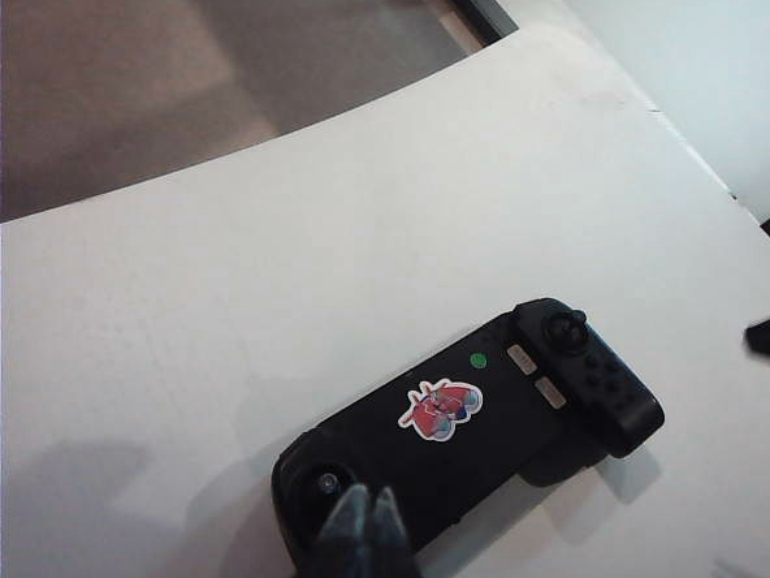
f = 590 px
For alignment with the remote control at (467, 427), is a rightward move of the end effector required?
1. No 2. Yes
2
